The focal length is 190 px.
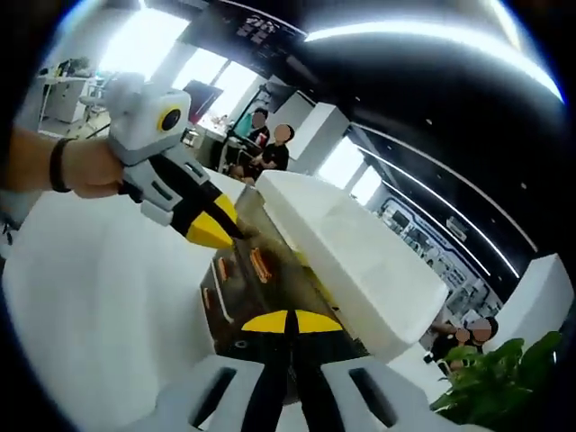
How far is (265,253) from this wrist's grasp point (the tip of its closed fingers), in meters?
0.058

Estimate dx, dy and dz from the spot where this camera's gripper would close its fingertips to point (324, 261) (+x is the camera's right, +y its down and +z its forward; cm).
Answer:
(1.2, -2.8, 0.3)

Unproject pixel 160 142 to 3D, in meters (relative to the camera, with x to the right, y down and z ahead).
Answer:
(-0.119, -0.073, 0.132)

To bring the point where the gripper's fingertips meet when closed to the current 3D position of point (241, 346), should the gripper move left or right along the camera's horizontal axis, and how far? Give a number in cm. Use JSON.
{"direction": "left", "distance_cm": 3.3}

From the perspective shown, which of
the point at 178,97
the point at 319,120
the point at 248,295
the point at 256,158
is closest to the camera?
the point at 178,97

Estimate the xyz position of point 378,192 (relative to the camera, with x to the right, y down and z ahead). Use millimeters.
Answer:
(2526, -892, 5070)

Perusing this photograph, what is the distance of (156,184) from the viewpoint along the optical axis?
13.2cm

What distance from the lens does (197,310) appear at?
0.253 meters

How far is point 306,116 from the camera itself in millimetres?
4282

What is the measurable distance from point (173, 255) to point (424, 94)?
9.297 ft

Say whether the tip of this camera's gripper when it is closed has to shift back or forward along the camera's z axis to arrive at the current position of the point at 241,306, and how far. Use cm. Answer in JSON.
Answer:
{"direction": "forward", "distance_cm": 4.4}

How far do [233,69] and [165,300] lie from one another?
428.2 centimetres

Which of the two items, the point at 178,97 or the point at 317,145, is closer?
the point at 178,97

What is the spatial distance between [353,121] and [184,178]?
4.678 m

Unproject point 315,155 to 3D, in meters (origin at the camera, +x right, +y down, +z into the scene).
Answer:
(0.565, -1.590, 4.254)

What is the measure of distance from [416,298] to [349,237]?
7.9 cm

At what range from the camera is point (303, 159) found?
416.6cm

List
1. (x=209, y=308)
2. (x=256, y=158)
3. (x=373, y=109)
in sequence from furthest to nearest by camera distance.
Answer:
(x=373, y=109)
(x=256, y=158)
(x=209, y=308)

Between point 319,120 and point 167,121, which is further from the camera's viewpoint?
point 319,120

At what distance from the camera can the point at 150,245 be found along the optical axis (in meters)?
0.288

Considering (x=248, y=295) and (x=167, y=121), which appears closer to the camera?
(x=167, y=121)

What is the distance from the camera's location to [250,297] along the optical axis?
0.533ft

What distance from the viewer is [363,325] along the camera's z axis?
0.095 m

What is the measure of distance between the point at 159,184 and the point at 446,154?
3.489m

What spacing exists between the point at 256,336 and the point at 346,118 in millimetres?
4856

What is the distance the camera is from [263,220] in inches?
7.17

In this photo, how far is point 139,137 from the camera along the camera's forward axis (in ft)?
0.340
